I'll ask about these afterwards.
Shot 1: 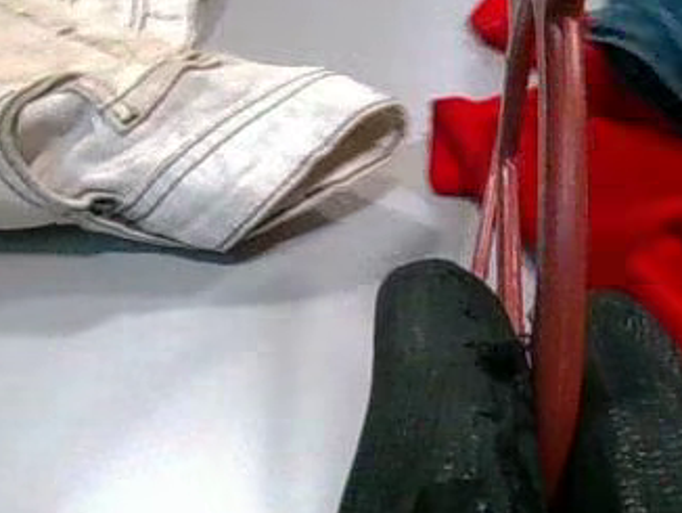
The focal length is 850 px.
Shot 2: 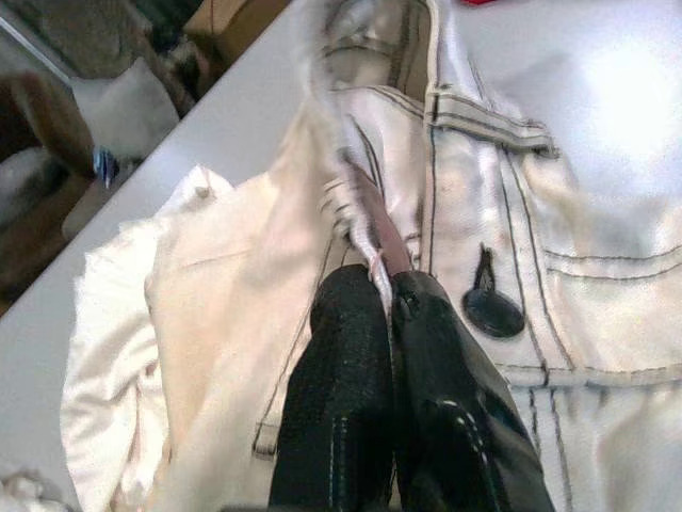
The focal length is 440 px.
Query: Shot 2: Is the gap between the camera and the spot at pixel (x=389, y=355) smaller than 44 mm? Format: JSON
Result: {"estimate": false}
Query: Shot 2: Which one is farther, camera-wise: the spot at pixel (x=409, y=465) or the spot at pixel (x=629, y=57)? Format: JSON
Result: {"estimate": "spot at pixel (x=629, y=57)"}
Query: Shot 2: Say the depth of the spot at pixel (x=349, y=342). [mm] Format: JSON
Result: {"estimate_mm": 67}
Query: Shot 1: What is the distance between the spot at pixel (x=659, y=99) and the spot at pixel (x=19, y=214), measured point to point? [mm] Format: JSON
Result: {"estimate_mm": 214}
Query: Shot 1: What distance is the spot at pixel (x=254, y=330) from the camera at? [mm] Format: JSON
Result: {"estimate_mm": 276}
